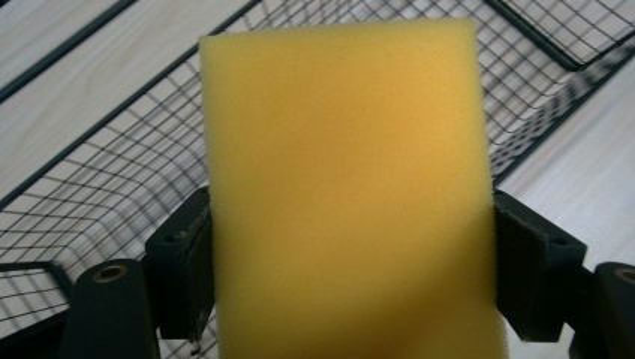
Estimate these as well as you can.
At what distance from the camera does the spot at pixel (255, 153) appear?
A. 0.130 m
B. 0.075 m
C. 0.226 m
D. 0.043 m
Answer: B
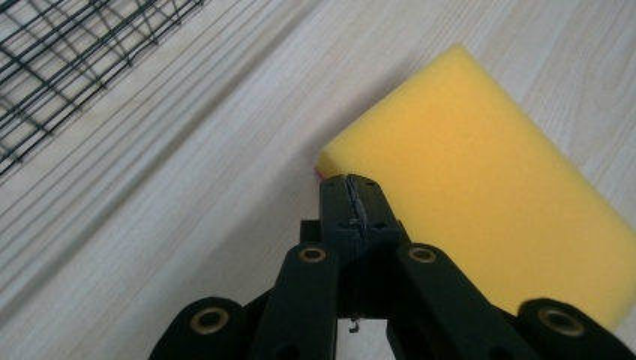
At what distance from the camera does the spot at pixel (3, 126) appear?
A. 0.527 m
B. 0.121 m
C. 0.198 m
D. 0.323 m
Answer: B
